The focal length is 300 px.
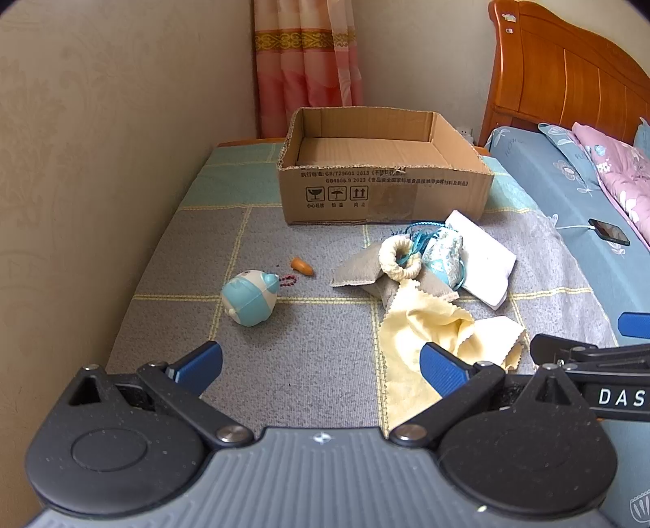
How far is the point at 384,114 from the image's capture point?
1.534ft

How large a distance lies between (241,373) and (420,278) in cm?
17.2

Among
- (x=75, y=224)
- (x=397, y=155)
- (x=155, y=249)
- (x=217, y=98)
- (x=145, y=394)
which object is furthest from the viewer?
(x=217, y=98)

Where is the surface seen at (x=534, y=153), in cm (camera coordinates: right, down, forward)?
(74.4, -41.8, 80.7)

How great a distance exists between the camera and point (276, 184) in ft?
1.366

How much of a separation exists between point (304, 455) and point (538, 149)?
4.029ft

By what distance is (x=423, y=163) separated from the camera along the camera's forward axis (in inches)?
16.96

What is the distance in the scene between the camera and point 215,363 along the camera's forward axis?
0.422 ft

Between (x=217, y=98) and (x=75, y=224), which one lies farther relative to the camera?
(x=217, y=98)

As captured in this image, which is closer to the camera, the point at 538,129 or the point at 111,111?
the point at 111,111

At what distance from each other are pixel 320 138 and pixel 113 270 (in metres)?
0.392

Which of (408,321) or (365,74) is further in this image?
(365,74)

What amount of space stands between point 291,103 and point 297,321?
2.509 ft

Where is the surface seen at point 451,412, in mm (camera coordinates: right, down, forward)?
(33, 36, 67)

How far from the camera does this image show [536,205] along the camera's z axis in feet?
1.280

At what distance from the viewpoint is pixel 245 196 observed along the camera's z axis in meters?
0.397

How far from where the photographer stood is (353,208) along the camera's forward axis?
0.335 m

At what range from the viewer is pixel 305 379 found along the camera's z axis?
8.90 inches

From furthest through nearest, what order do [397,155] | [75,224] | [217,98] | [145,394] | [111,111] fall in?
[217,98] > [397,155] > [111,111] > [75,224] > [145,394]

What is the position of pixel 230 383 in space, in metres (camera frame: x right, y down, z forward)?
(-0.073, 0.088, 0.223)

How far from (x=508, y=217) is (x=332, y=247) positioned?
25.6 cm

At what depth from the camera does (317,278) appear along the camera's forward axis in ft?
0.979

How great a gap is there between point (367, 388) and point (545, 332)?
192 millimetres
